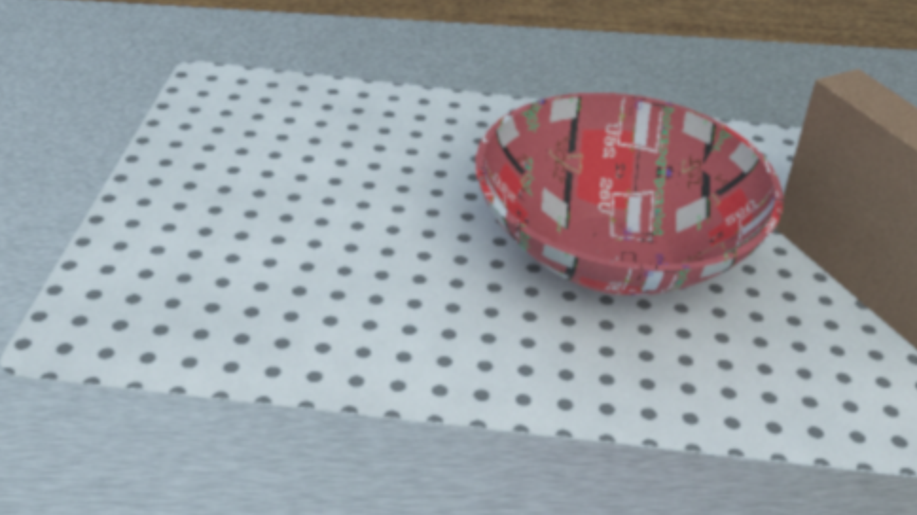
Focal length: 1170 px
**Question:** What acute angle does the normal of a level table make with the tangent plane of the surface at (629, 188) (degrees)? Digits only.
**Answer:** 48

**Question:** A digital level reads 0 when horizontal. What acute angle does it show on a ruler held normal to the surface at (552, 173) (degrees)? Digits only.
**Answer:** 44

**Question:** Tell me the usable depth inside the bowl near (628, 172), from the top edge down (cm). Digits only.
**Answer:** 6

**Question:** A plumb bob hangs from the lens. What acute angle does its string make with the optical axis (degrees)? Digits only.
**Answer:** 51

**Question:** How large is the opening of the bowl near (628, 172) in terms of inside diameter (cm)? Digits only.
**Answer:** 16

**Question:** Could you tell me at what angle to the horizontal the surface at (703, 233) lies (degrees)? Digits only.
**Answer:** 43

